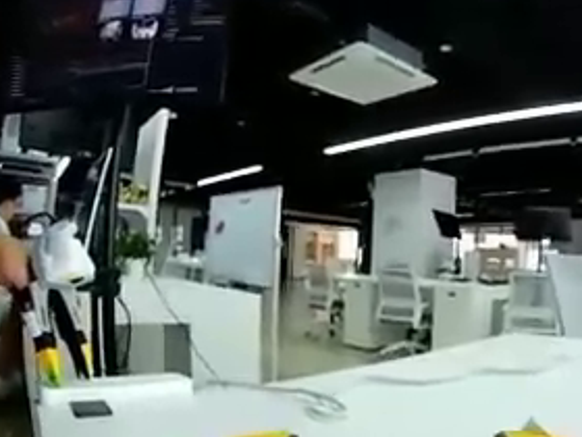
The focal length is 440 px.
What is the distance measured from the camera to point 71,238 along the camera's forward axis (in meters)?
0.55

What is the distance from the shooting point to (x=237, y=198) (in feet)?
9.75

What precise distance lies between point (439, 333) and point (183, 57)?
11.230 ft

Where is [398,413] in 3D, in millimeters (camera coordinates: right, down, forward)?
(129, 252, 514)

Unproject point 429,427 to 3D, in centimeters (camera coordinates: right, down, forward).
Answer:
(15.3, 24.7, 45.5)

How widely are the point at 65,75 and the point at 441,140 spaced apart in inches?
173.66

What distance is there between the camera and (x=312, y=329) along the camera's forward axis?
5027mm

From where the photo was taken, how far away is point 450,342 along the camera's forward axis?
353.4cm

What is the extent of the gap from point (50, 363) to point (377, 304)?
13.189 ft

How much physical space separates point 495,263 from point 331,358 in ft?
6.71

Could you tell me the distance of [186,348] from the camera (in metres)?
2.04

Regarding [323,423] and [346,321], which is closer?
[323,423]

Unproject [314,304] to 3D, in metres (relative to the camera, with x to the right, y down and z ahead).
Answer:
(0.265, 1.008, 5.082)

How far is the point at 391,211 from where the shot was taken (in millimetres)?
4852

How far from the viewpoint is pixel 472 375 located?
2.223ft

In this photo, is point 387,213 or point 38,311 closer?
point 38,311

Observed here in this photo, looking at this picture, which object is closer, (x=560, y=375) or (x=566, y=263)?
(x=560, y=375)

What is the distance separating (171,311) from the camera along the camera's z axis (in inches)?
79.08

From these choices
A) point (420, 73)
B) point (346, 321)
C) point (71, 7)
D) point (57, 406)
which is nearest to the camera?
point (57, 406)

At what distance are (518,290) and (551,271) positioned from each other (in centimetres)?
249.4

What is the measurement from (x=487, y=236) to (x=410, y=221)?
0.94 metres

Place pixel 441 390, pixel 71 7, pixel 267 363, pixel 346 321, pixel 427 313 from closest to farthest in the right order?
pixel 441 390 < pixel 71 7 < pixel 267 363 < pixel 427 313 < pixel 346 321

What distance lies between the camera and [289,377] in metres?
3.29
